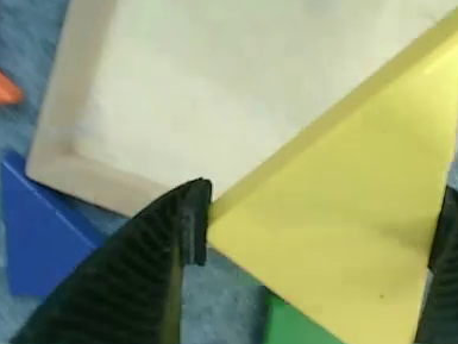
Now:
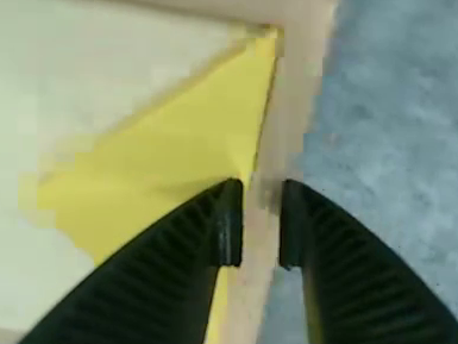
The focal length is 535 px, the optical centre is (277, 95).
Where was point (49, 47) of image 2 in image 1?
out of view
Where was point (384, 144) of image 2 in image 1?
out of view
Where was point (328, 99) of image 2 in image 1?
out of view
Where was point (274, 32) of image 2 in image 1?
out of view
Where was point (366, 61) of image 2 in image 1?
out of view
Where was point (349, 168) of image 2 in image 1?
out of view
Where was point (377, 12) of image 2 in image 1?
out of view
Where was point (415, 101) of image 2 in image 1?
out of view
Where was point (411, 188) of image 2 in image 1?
out of view
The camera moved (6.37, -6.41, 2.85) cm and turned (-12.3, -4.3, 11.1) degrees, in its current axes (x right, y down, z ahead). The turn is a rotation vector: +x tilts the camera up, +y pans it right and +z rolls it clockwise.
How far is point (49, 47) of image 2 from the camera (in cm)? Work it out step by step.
Same point in image 1: out of view, so can't triangulate
Estimated depth: about 11.1 cm
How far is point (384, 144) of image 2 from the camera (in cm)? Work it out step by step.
Same point in image 1: out of view, so can't triangulate
Estimated depth: about 12.1 cm
